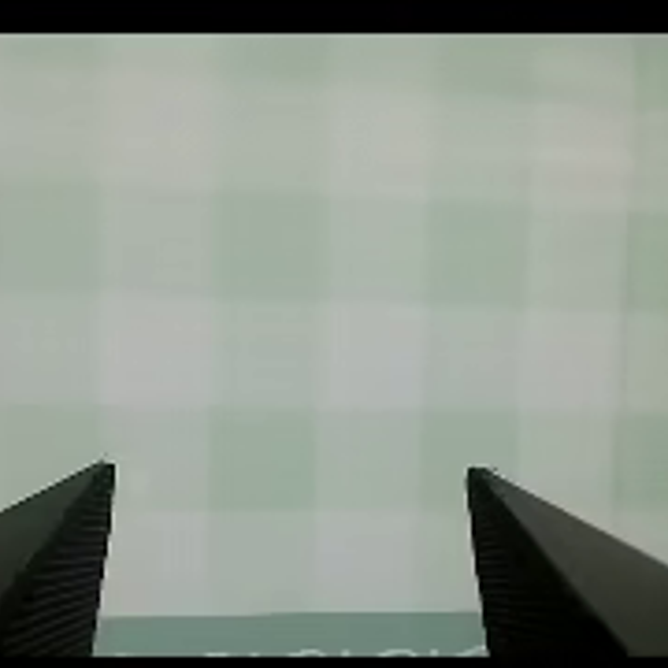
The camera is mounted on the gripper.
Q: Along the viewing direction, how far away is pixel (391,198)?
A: 32.7 cm
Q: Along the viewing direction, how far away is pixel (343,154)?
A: 32.3 cm
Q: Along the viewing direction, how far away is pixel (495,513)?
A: 11.1 cm
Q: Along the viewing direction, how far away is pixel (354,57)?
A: 32.3 cm
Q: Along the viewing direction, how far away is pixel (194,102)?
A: 31.4 cm
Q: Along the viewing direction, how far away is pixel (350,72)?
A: 32.3 cm
